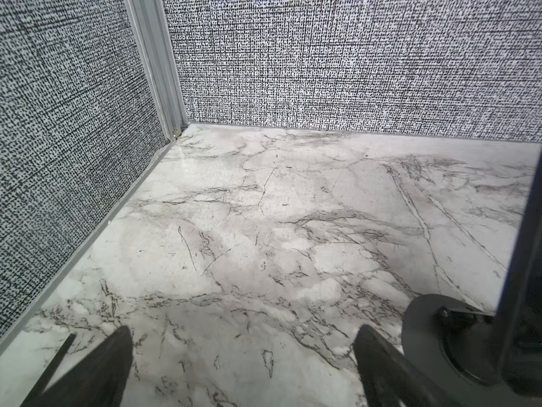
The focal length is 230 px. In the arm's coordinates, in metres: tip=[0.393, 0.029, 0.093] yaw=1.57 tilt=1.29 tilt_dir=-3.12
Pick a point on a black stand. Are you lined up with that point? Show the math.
Black stand: pixel (445, 329)
Spot straight below the gripper: (246, 392)
Error right in the picture ≈ 0.148 m
Error up in the picture ≈ 0.031 m
Picture right, in the arm's axes = (cos(yaw), sin(yaw)) = (cos(1.57), sin(1.57)) = (0.001, 1.000)
Picture up, in the arm's axes = (-sin(yaw), cos(yaw)) = (-1.000, 0.001)
Move = error right × picture right + error up × picture up = 0.148 × (0.001, 1.000) + 0.031 × (-1.000, 0.001) = (-0.031, 0.148) m
Goal = tip + move = (0.393, 0.029) + (-0.031, 0.148) = (0.362, 0.177) m
Distance to move = √((-0.031)² + 0.148²) = 0.151 m
Lined up (within 0.02 m)? 0.151 ≥ 0.02, so no
